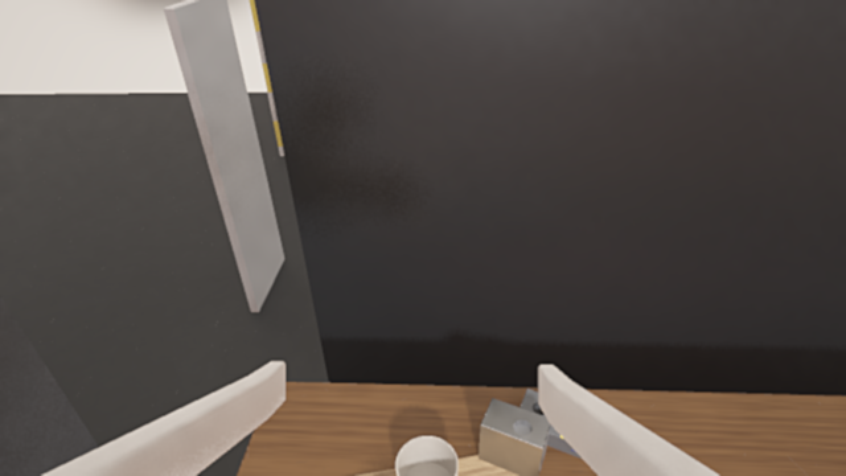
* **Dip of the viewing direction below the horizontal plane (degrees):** 33
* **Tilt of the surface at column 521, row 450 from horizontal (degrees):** 90
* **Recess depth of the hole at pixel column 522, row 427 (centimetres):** 0.8
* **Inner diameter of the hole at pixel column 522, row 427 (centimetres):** 1.8
